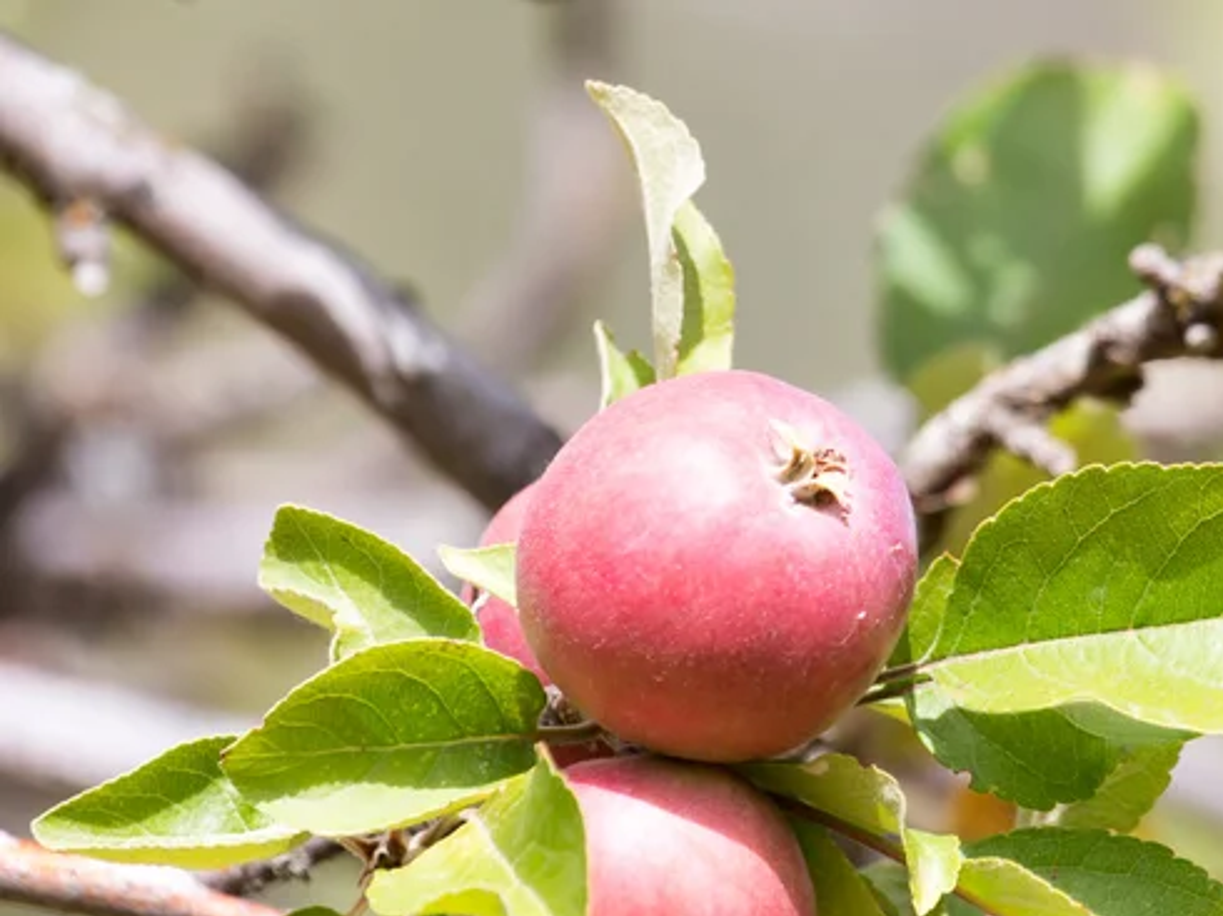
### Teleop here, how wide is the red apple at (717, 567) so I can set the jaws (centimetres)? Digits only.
6

